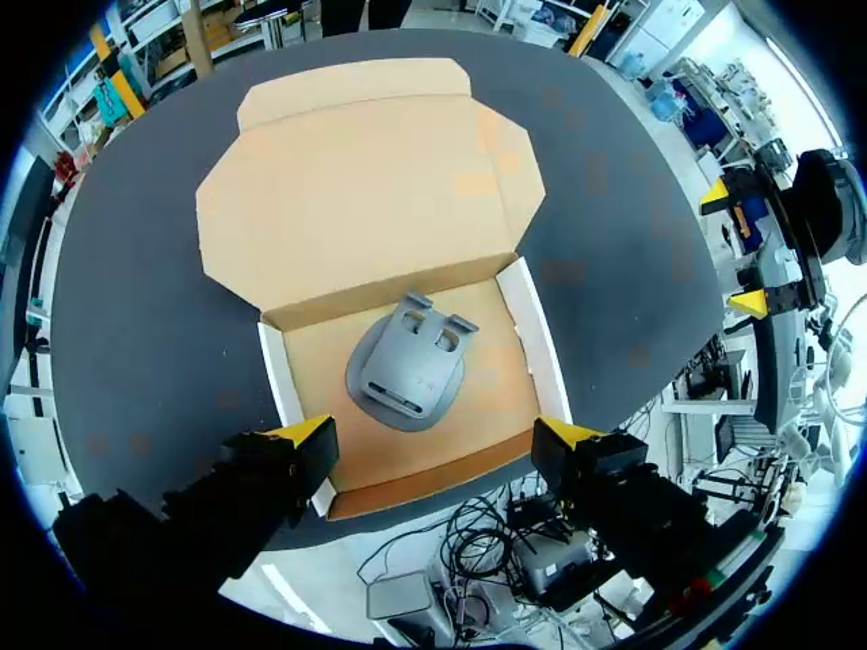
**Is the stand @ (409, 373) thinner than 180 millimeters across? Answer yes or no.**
yes

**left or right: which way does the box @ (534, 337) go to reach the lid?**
left

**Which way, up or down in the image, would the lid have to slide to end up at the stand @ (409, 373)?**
down

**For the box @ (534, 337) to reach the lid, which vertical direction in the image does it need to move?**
up

